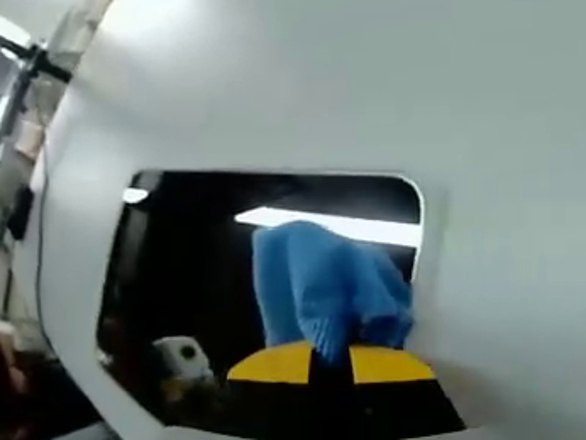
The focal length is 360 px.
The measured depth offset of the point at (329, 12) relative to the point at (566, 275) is 99 millimetres.
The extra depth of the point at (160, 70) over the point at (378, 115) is 157 millimetres.
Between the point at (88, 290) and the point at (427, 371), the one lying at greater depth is the point at (88, 290).
